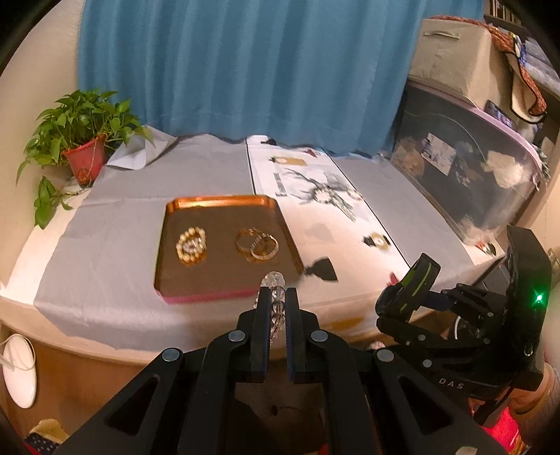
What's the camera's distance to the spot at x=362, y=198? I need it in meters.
0.598
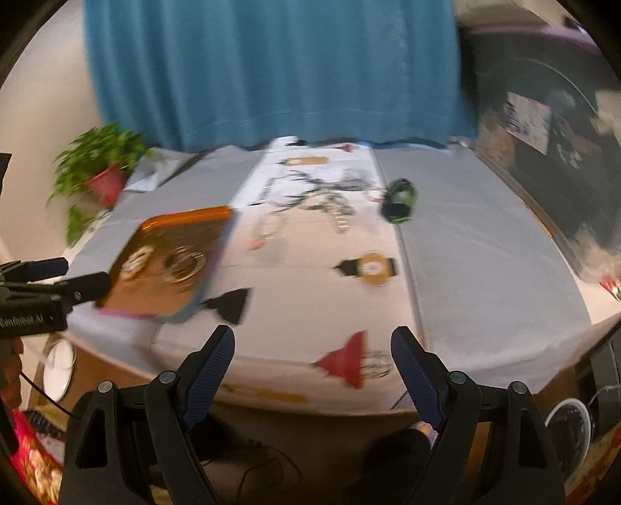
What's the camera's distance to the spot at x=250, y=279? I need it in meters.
0.309
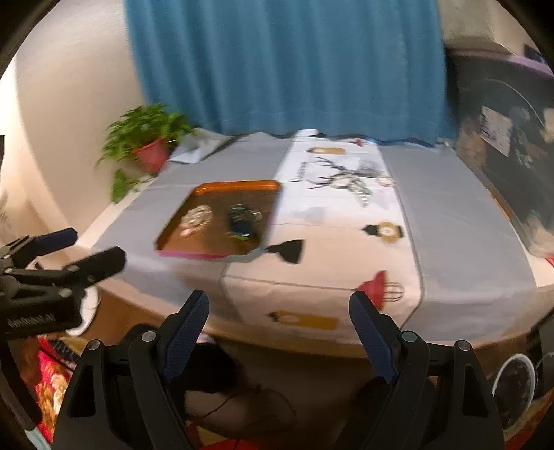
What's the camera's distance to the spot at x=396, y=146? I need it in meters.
0.640
